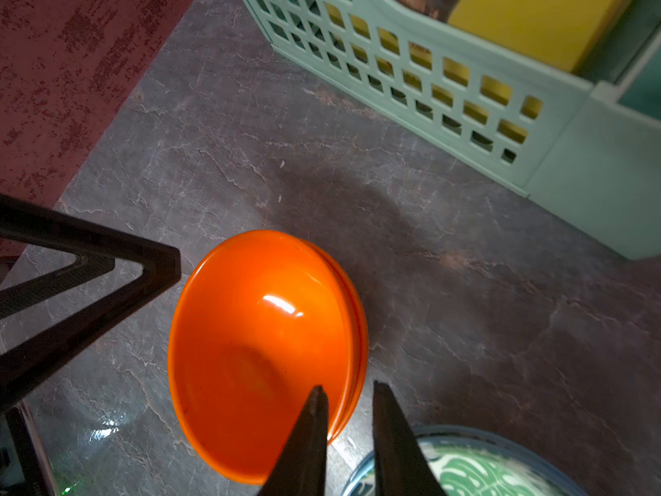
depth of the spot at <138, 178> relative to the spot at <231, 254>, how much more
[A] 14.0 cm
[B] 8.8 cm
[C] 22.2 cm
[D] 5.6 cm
A
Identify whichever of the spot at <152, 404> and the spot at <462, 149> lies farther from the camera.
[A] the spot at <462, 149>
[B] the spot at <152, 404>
B
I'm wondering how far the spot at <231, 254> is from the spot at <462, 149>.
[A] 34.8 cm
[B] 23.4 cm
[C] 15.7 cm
C
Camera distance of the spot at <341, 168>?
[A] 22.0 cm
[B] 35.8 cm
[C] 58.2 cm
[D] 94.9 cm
A
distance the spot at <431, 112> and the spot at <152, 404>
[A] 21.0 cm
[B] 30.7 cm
B
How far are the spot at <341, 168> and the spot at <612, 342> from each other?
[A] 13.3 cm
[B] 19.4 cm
B
